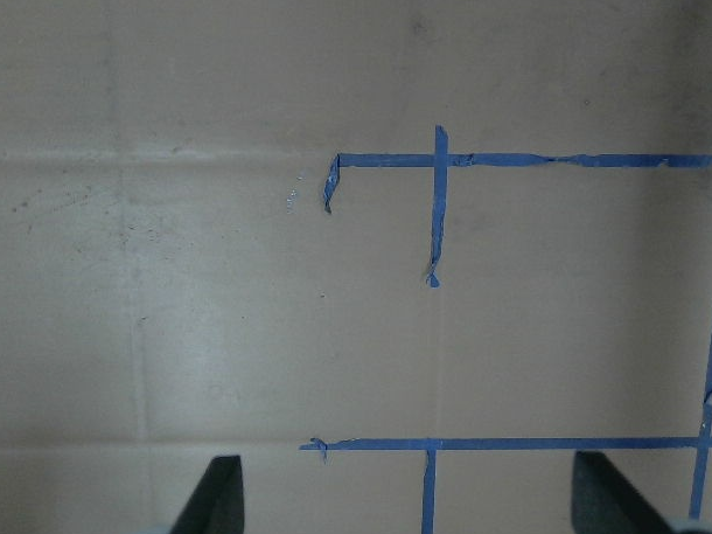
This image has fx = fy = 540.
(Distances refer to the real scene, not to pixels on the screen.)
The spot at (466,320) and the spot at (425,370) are 5.5 centimeters apart.
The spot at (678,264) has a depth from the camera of 44.5 centimeters.
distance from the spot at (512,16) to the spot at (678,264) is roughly 24.2 centimeters
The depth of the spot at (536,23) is 41.3 centimeters.
